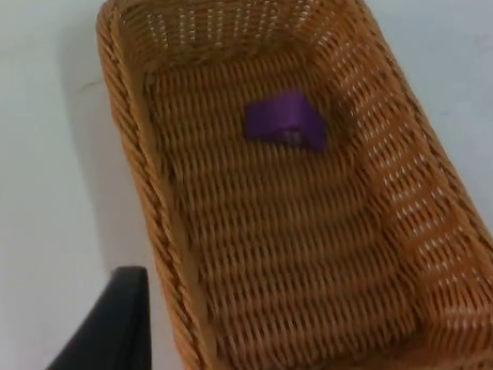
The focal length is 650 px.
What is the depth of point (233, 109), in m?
0.49
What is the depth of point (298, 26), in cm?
52.3
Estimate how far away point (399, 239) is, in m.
0.44
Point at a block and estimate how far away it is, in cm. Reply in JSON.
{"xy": [282, 120], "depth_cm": 46.3}
